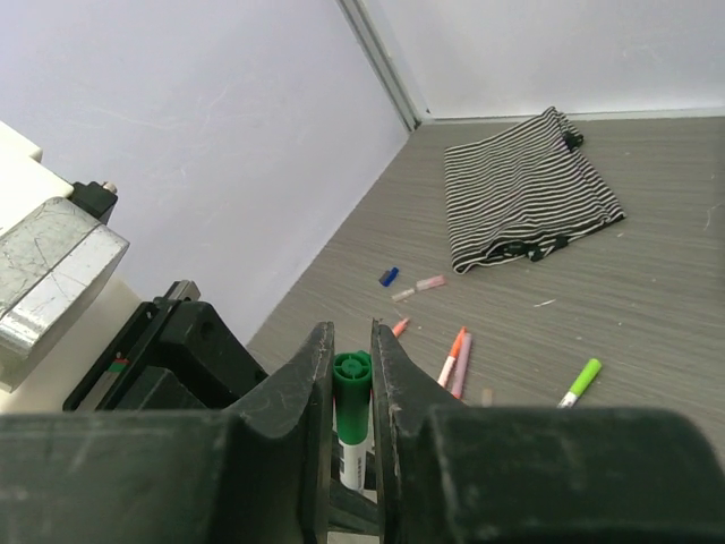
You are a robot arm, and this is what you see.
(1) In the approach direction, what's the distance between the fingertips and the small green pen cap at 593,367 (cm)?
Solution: 12.9 centimetres
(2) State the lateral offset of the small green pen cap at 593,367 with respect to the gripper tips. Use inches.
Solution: right 9.3 inches
